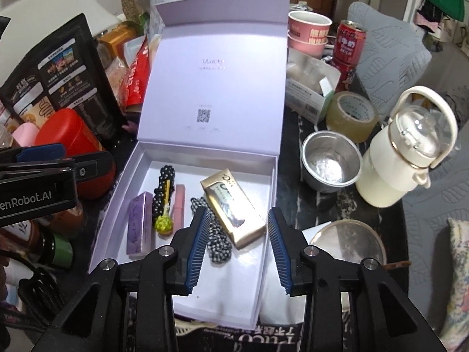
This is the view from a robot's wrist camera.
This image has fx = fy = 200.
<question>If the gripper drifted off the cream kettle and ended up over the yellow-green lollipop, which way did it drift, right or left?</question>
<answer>Left</answer>
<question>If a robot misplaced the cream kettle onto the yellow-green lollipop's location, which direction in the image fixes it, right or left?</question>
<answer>Right</answer>
